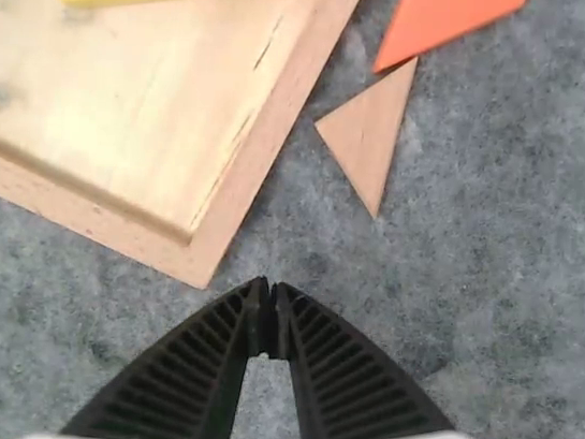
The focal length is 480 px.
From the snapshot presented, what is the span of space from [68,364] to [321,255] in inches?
3.25

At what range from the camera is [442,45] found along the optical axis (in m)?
0.147

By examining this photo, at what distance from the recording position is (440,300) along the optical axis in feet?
0.525

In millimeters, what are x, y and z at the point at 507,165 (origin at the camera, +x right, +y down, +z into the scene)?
(70, -17, 156)

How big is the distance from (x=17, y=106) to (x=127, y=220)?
0.042 meters

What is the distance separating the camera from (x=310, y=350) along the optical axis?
0.345 feet

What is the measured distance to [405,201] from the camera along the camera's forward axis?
15.4 cm

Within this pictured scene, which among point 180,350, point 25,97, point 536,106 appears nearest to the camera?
point 180,350

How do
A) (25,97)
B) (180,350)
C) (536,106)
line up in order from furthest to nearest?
(536,106)
(25,97)
(180,350)

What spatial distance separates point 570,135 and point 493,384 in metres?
0.088

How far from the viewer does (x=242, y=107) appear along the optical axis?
14.1 cm

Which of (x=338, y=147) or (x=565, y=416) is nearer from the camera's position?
(x=338, y=147)

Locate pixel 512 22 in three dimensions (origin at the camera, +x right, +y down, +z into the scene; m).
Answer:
(0.069, -0.062, 0.150)

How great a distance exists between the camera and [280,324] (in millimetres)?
118

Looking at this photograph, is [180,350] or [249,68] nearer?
[180,350]

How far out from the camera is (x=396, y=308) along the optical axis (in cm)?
15.8

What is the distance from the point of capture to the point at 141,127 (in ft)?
0.447

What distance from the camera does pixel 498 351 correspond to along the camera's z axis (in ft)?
0.541

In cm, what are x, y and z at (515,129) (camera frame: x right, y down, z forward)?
(7.2, -2.9, 15.5)

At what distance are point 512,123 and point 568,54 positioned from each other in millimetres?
29

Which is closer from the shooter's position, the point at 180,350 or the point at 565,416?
the point at 180,350

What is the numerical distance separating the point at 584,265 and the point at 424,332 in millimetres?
61

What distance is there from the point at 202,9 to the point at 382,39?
0.053 metres
